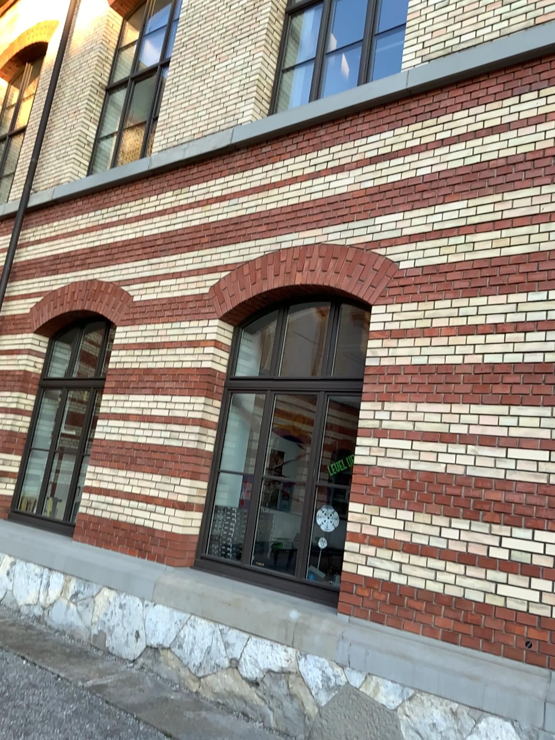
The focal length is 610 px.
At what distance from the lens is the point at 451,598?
3.95m

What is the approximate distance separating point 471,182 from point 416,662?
340cm

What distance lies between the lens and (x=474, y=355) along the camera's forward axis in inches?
168

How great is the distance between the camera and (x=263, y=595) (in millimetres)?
4801

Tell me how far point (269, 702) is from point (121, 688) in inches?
44.0

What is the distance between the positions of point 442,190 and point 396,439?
6.46ft

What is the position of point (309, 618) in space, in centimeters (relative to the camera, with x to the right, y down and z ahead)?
(24, 186, 445)

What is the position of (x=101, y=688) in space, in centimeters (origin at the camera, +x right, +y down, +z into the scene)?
(-130, 242, 456)

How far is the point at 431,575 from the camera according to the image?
408 cm

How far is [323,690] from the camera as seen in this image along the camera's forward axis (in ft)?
13.8

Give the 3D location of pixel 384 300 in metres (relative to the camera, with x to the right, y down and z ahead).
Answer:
(0.85, -0.48, 4.84)

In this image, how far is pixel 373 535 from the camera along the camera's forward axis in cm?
441

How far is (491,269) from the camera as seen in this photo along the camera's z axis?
434 cm

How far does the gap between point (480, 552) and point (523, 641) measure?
552 millimetres

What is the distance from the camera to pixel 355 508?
14.8ft

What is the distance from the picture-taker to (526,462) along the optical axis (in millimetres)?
3873

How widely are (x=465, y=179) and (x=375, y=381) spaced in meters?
1.69
